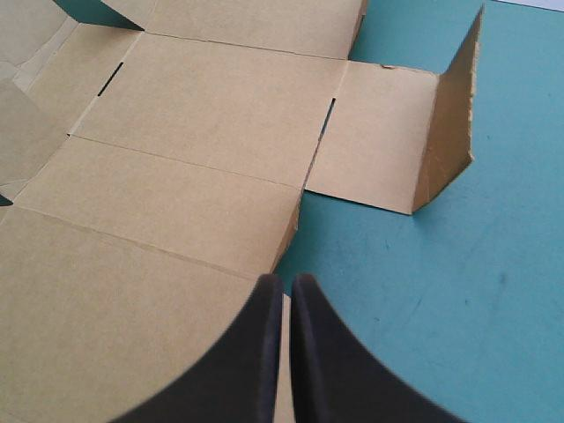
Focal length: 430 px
Prompt: Would you say the spot at pixel (x=144, y=309) lies more than 6.9 inches from where the camera is? (yes/no)
Response: yes

Prompt: Give me the range from the camera to the spot at pixel (x=480, y=259). (in inches)
Response: 14.6 inches

Prompt: How far apart, point to point, are the spot at pixel (x=370, y=164) and the spot at pixel (x=417, y=68), in inches?
Response: 5.7 inches

Prompt: depth of the spot at pixel (x=60, y=398)
(in inches)
Response: 13.7 inches

Prompt: What is the distance between the spot at pixel (x=465, y=384) and the spot at pixel (x=60, y=398), measured point to point, in inches?
Response: 12.3 inches

